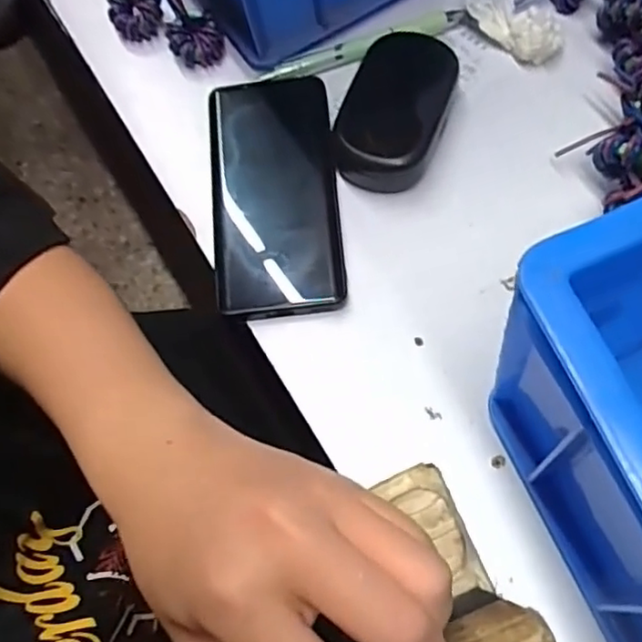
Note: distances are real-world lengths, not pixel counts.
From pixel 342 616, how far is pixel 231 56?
38.8 cm

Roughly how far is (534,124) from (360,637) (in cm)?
34.5

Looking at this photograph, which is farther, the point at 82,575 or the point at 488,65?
the point at 488,65

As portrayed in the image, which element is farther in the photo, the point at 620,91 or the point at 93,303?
the point at 620,91

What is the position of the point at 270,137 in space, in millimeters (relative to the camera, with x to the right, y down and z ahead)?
(-29, -114, 422)

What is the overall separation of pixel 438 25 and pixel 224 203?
0.191 metres

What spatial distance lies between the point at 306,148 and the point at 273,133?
0.023 meters

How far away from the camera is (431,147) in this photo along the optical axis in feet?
1.274

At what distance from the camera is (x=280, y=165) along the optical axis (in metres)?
0.416

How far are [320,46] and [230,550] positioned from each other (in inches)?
14.05

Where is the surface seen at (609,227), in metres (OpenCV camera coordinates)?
(0.098, -0.031, 0.208)

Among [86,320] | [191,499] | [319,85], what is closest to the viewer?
[191,499]

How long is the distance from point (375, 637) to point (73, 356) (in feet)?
0.611

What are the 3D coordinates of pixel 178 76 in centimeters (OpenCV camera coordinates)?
(-9.5, -16.6, 47.4)

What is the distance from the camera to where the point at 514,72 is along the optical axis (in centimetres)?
43.1

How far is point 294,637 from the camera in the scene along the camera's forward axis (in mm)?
170

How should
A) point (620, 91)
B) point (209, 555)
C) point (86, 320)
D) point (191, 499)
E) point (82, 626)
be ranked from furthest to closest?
point (620, 91) → point (82, 626) → point (86, 320) → point (191, 499) → point (209, 555)

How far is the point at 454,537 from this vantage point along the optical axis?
241 mm

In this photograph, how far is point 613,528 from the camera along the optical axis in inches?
10.54

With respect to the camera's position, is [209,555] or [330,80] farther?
[330,80]

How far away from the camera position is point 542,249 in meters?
0.208

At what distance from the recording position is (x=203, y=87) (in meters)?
0.466

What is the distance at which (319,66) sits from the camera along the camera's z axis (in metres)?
0.441
